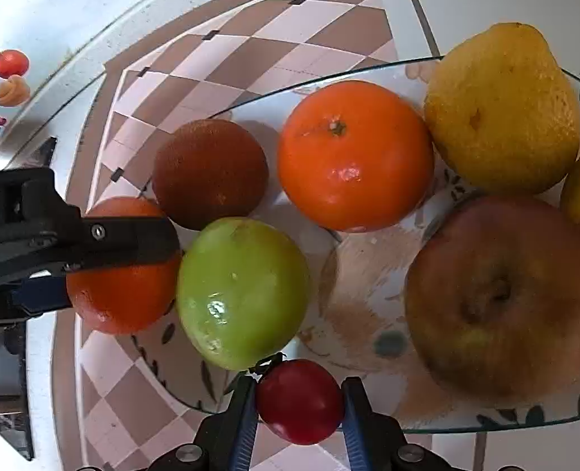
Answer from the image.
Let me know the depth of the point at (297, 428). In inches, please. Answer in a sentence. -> The camera depth at the point at (297, 428) is 3.8 inches.
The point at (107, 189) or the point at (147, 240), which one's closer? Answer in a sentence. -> Of the point at (107, 189) and the point at (147, 240), the one nearer the lens is the point at (147, 240).
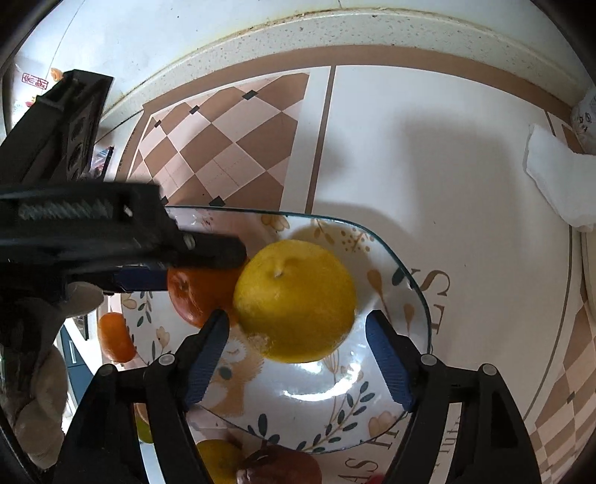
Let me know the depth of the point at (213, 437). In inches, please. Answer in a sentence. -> The camera depth at the point at (213, 437) is 6.8 inches.
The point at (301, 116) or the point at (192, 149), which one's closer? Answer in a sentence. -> Of the point at (301, 116) and the point at (192, 149), the one nearer the lens is the point at (301, 116).
